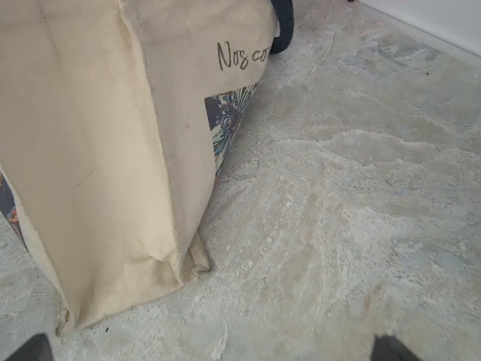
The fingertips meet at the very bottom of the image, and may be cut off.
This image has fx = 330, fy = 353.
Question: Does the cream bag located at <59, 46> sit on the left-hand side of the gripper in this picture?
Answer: Yes.

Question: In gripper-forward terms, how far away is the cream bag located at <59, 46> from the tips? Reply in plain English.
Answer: In the pointing direction, the distance still to close between the jaws and the cream bag located at <59, 46> is 14.8 centimetres.

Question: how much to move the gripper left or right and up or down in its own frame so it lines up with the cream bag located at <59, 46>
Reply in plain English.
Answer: In gripper coordinates, pointing the fingers straight at the cream bag located at <59, 46> calls for a shift of 10.2 centimetres left and 5.7 centimetres up.

